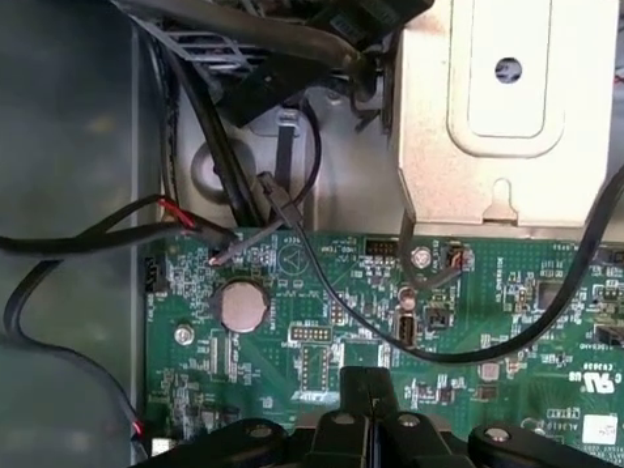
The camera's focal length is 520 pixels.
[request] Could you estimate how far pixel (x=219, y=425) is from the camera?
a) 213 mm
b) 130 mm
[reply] a) 213 mm
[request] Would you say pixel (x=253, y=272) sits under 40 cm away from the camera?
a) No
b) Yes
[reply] b) Yes
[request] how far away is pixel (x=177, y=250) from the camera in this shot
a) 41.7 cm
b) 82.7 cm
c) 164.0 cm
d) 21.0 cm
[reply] d) 21.0 cm
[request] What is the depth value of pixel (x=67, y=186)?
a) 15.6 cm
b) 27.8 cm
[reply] a) 15.6 cm
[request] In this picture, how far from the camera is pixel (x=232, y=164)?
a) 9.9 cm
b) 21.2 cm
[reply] b) 21.2 cm
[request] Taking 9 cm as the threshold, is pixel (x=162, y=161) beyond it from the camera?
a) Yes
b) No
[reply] a) Yes
